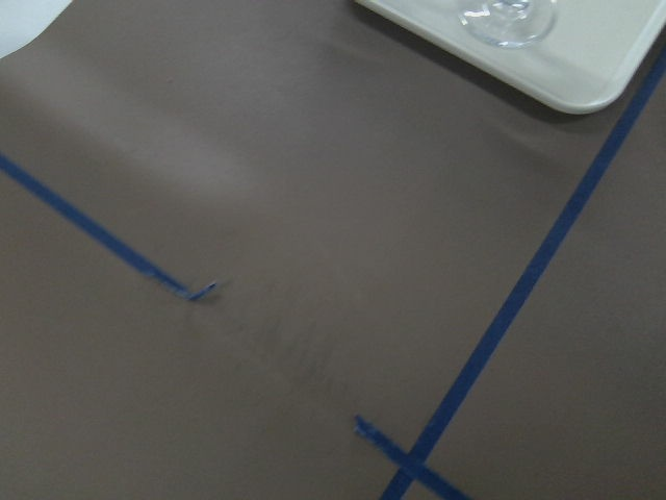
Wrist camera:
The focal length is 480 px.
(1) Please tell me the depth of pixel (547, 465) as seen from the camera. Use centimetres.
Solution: I'd say 27.5 centimetres.
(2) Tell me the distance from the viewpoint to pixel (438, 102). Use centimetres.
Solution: The depth is 34.0 centimetres.
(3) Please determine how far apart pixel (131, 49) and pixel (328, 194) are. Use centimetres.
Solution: Estimated: 19.3 centimetres.
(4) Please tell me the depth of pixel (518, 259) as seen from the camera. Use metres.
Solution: Close to 0.307 metres.
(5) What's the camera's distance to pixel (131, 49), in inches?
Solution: That's 14.4 inches.
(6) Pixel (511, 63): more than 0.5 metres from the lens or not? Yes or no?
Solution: No
